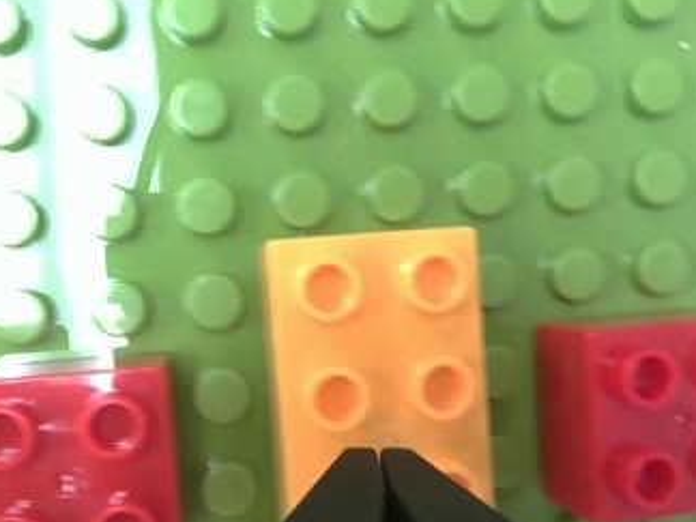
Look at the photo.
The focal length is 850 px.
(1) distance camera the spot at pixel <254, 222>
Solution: roughly 5.9 inches
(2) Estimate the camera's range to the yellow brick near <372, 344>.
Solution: roughly 5.1 inches
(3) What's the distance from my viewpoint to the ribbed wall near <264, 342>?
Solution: not in view
